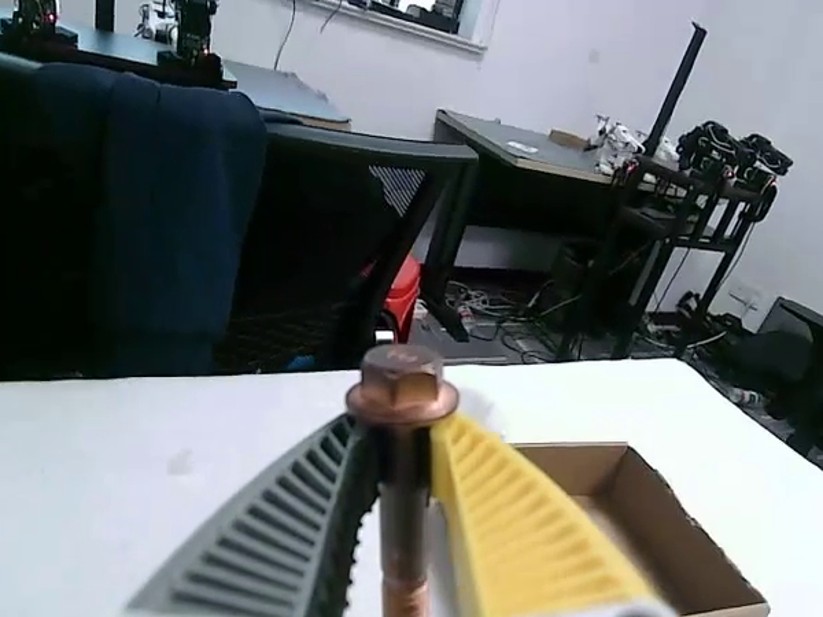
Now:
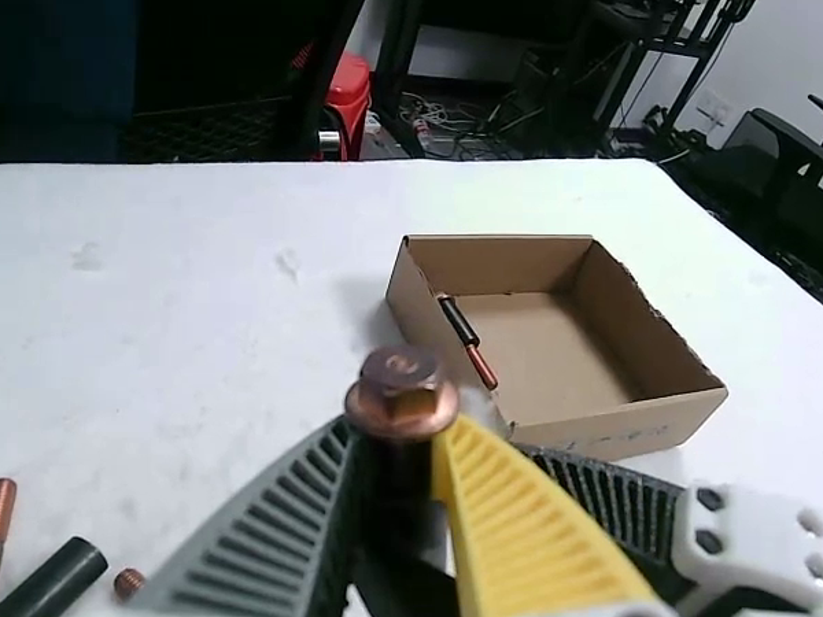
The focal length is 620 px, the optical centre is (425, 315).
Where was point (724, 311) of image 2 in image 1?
[765, 516]
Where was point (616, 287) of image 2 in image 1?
[652, 493]
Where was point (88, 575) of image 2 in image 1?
out of view
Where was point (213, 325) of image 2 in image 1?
hidden
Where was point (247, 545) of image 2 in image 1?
on the gripper
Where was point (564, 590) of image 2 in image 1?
on the gripper
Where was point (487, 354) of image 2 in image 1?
hidden
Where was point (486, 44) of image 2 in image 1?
[523, 239]
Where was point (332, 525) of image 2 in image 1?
on the gripper
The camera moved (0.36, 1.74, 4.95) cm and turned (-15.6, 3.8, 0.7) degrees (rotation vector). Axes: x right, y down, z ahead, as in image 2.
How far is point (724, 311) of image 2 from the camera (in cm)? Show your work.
In image 1: (765, 516)
Lens distortion: small
Without the rotation = (765, 516) rotated by (15.6, -3.8, -0.7) degrees = (700, 334)
Disparity in x = 700 − 724 = -24 px
Pixels from centre = 700 − 425 = 275 px
Depth = (focal length × move right − pixels from centre × move ahead) / disparity = (620 × 0.36 − 275 × 4.95) / (-24) = (223.2 − 1361.25) / (-24) = -1138.05 / (-24) = 47.4 cm
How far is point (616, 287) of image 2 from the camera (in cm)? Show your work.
In image 1: (652, 493)
Lens distortion: small
Without the rotation = (652, 493) rotated by (15.6, -3.8, -0.7) degrees = (600, 315)
Disparity in y = 315 − 287 = 28 px
Pixels from centre = 315 − 315 = 0 px
Depth = (focal length × move down − pixels from centre × move ahead) / disparity = (620 × 1.74 − 0 × 4.95) / 28 = (1078.8 − 0) / 28 = 1078.8 / 28 = 38.5 cm
